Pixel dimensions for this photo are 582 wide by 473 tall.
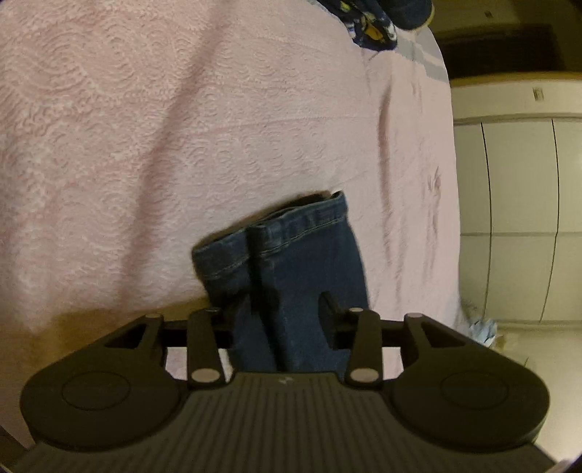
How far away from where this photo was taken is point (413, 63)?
404mm

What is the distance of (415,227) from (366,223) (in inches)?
8.23

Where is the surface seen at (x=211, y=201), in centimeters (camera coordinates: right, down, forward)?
(-3.6, -2.2, 12.9)

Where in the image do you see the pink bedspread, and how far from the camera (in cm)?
(182, 127), 10.9 cm

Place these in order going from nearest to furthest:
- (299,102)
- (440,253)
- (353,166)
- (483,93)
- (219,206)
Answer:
(219,206) → (299,102) → (353,166) → (440,253) → (483,93)

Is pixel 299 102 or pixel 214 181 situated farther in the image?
pixel 299 102

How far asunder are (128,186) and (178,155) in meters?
0.027

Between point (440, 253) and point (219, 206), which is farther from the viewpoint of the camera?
point (440, 253)

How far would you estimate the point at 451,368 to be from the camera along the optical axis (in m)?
0.060

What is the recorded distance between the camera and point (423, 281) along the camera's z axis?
50.2cm

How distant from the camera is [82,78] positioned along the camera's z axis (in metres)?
0.068

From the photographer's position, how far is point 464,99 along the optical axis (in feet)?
4.616

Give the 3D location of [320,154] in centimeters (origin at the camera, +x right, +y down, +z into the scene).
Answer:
(2.5, -6.9, 19.6)

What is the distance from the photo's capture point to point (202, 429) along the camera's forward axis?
0.046 meters

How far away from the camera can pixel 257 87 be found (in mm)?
140

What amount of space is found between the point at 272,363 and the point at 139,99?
156 millimetres

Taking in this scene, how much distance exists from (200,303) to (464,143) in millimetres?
2017

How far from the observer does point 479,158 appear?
58.11 inches
